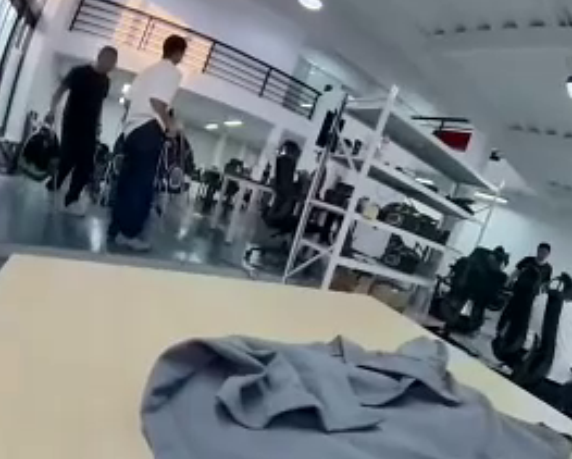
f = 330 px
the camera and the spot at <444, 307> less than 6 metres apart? yes
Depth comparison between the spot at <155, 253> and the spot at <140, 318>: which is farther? spot at <155, 253>
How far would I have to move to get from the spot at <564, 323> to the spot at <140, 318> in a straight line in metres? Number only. 2.20
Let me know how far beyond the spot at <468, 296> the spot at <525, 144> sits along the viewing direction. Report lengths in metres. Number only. 0.91
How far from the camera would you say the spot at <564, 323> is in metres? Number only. 1.50
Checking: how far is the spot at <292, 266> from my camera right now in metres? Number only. 2.97
